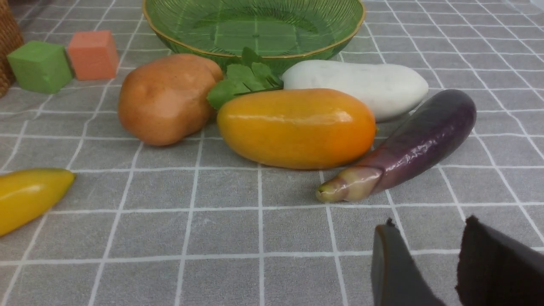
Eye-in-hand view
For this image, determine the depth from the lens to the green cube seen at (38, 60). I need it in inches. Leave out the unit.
13.6
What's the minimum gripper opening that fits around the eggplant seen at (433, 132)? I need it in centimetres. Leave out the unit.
3.4
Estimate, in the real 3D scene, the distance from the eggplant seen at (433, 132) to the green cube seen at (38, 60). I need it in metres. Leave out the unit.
0.342
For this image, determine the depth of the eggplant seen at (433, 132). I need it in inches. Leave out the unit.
11.4
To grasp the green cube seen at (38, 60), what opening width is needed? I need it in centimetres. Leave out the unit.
5.0
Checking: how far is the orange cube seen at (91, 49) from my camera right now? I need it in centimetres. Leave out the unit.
36.6
